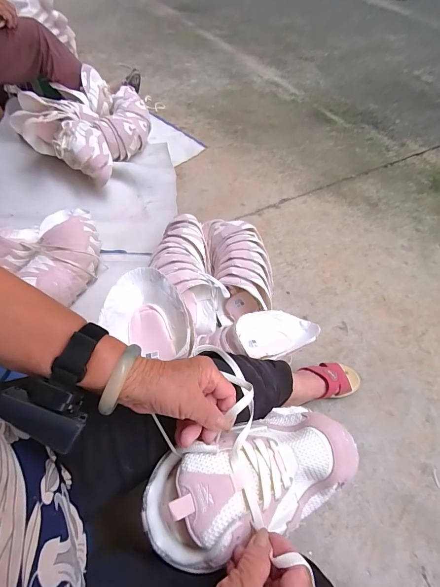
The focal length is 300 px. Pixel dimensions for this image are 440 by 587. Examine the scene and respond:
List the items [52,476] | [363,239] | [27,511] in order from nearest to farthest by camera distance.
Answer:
1. [27,511]
2. [52,476]
3. [363,239]

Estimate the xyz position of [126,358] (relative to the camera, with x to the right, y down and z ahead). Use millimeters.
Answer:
(-84, 58, 269)

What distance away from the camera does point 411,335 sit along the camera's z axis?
0.874 meters

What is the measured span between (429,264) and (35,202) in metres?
1.404

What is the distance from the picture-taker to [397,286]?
94.7cm

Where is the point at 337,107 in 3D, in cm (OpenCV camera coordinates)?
(63.8, -101.0, 163.4)

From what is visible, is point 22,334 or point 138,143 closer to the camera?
point 22,334

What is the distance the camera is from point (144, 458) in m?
0.334

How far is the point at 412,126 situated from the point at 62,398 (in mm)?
2029

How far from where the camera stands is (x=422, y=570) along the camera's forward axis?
0.583 metres

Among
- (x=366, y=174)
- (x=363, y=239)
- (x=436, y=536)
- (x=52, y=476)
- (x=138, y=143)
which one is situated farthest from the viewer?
(x=366, y=174)

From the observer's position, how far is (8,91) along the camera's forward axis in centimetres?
131.5

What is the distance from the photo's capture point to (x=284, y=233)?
107.1 centimetres

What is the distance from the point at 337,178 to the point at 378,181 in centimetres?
18.8

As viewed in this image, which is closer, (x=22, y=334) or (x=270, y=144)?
(x=22, y=334)

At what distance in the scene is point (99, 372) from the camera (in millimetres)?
260

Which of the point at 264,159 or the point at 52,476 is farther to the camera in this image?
the point at 264,159

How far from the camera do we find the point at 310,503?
32.4 centimetres

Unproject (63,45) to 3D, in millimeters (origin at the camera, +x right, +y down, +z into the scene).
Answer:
(-601, -954, 1159)

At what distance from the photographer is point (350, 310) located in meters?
0.898

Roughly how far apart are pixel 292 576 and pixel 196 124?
63.07 inches

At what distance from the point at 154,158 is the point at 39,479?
48.12 inches

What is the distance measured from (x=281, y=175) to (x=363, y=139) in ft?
1.877
